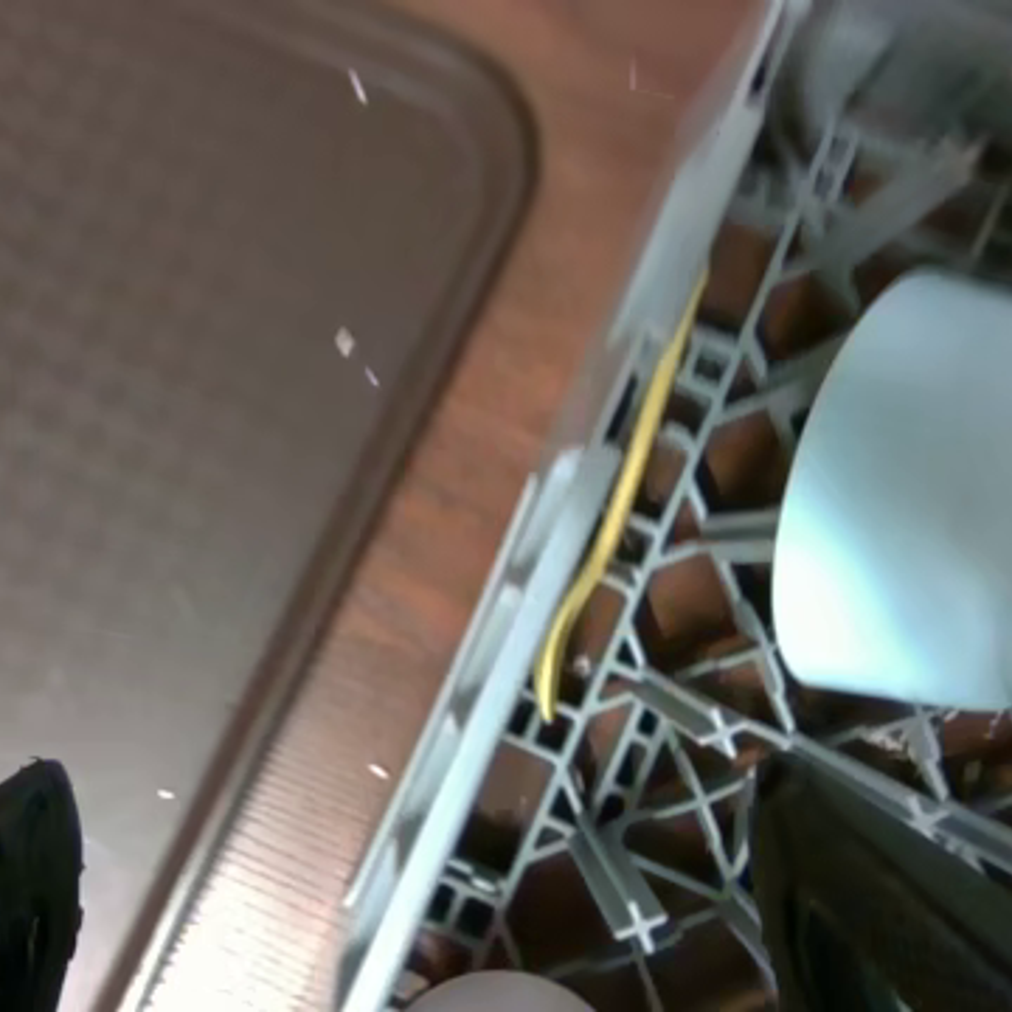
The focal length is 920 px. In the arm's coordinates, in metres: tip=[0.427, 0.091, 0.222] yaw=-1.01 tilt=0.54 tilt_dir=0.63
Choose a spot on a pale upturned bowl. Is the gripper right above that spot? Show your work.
Pale upturned bowl: at (954, 490)
Where the gripper would land: (427, 669)
Offset right in the image ~ 0.119 m
Offset up in the image ~ 0.048 m
Image right, in the arm's axes = (cos(yaw), sin(yaw)) = (cos(-1.01), sin(-1.01)) = (0.532, -0.847)
Image up, in the arm's axes = (-sin(yaw), cos(yaw)) = (0.847, 0.532)
Move = offset right * image right + offset up * image up = 0.119 * (0.532, -0.847) + 0.048 * (0.847, 0.532) = (0.104, -0.075) m
New position = tip + move = (0.427, 0.091) + (0.104, -0.075) = (0.531, 0.016) m
Distance to move = sqrt(0.104**2 + (-0.075)**2) = 0.128 m
Lined up (within 0.02 m)? 0.128 >= 0.02, so no
